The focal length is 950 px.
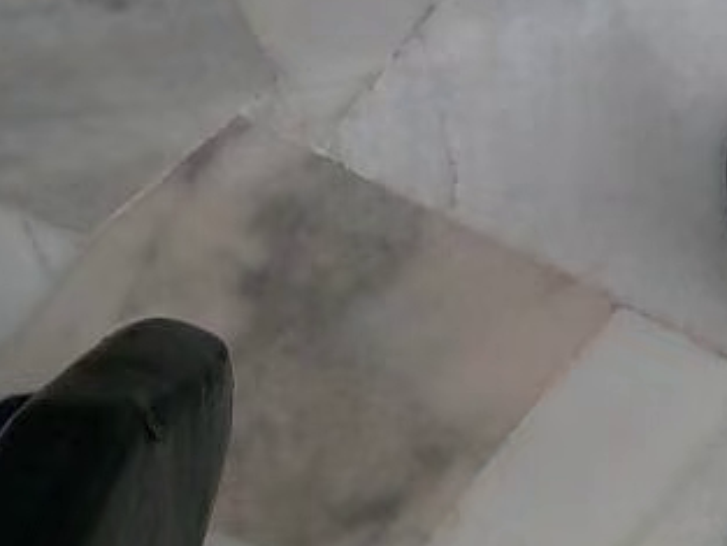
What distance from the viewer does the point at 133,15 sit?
671 millimetres

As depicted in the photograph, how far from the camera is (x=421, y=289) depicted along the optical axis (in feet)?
2.167

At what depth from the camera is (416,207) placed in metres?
0.649

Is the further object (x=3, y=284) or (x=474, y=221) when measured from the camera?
(x=3, y=284)

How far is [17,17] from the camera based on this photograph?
693 mm

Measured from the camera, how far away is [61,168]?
28.02 inches

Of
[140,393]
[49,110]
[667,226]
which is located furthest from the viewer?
[49,110]

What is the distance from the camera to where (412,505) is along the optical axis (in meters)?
0.700

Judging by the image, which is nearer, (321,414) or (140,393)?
(140,393)

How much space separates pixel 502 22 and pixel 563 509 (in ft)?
1.134

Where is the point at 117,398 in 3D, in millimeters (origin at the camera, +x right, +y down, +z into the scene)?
(-19, 10, 76)

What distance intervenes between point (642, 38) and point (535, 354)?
223 mm

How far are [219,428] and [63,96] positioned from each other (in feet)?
2.117

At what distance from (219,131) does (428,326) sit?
0.655ft

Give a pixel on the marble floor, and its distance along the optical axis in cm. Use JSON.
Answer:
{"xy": [414, 273], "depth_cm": 65.9}

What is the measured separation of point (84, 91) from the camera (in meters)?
0.693

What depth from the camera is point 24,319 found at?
2.458 ft

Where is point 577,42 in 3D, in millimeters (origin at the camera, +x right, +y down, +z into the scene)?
(138, -148, 599)
